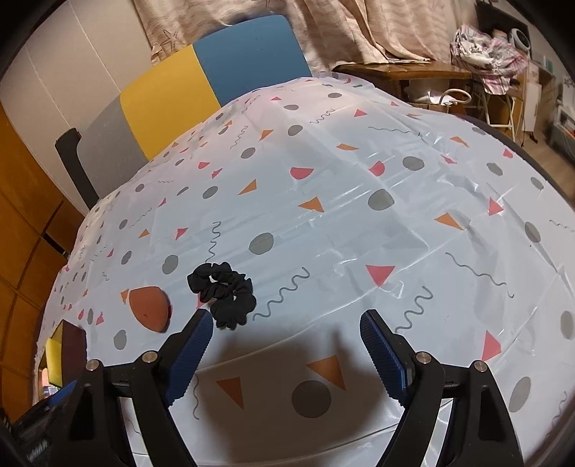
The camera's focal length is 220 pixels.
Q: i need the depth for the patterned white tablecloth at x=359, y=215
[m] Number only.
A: 0.223
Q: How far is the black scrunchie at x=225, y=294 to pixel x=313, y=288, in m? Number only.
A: 0.081
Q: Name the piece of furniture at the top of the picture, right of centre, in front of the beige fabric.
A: A wooden table
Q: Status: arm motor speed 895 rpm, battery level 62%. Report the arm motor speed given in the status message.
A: The arm motor speed is 895 rpm.
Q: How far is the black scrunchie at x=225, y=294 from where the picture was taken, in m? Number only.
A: 0.199
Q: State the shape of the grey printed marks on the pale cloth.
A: The grey printed marks are round dots.
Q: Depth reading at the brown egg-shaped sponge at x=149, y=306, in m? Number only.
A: 0.201
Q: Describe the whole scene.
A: A large surface is covered with a pale cloth printed with grey dots, red and orange triangles and squiggly lines. A reddish-brown rounded item and a crumpled black item lie on it, with black gripper fingers in the foreground. Behind it are a yellow and blue panel, beige fabric and a wooden table with things piled on it.
